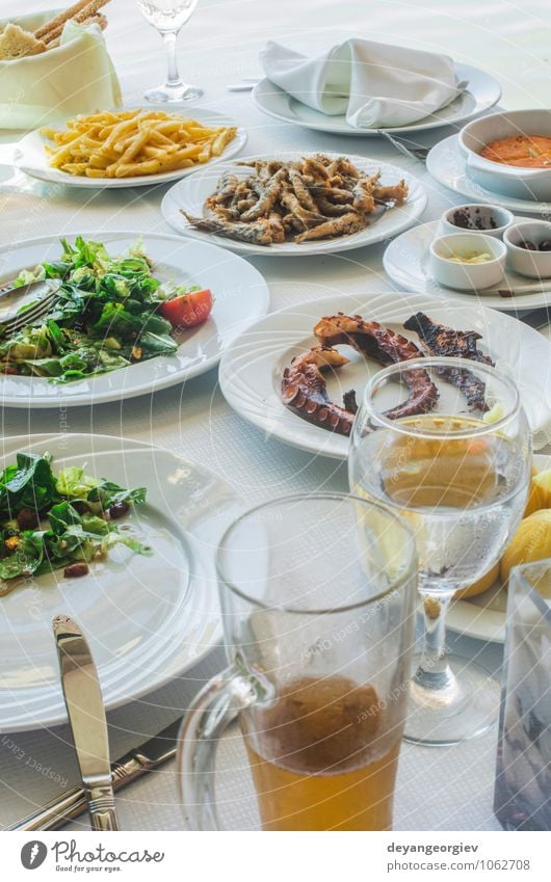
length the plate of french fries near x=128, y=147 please approx. 0.7 feet
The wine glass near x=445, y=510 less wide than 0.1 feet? nope
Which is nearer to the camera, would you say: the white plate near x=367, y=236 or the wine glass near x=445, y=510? the wine glass
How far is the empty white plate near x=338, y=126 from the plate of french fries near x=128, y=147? approx. 0.7 feet
